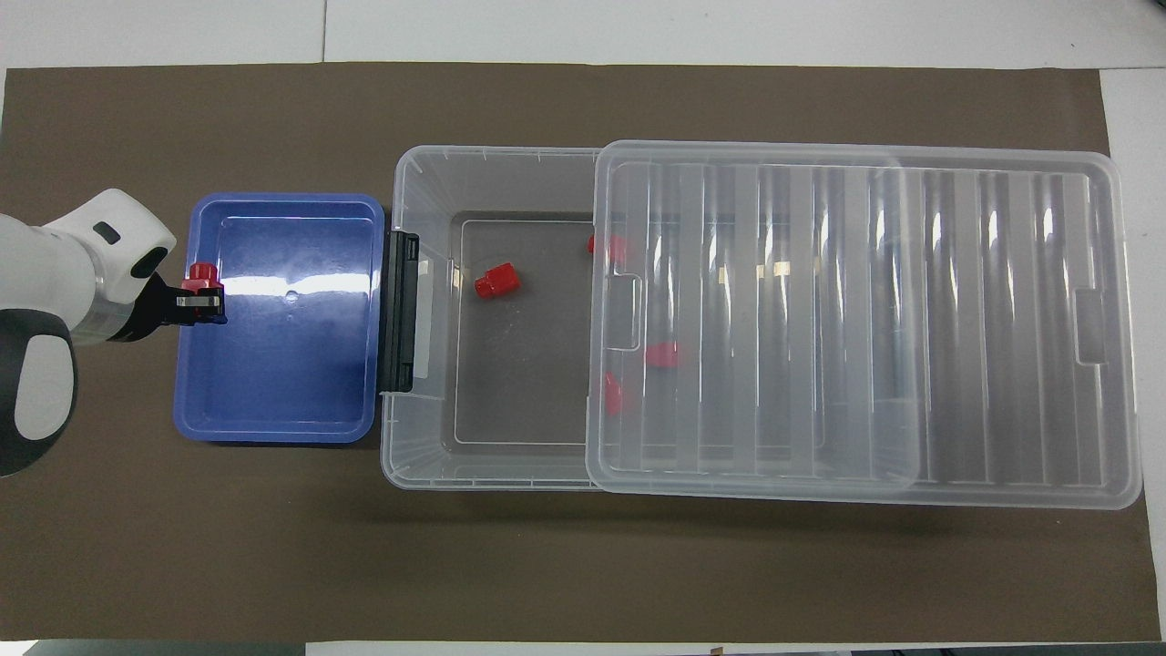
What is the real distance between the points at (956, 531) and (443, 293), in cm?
75.7
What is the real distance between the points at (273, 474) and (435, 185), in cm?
44.4
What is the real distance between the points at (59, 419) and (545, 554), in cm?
55.4
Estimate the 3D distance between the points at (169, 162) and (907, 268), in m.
0.98
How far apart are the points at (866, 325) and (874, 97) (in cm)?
40.5
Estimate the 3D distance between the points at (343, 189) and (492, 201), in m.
0.21
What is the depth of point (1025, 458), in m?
0.66
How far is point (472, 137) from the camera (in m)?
0.89
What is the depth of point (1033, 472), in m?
0.66
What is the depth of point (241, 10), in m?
0.92
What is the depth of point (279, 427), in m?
0.83
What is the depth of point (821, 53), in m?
0.91
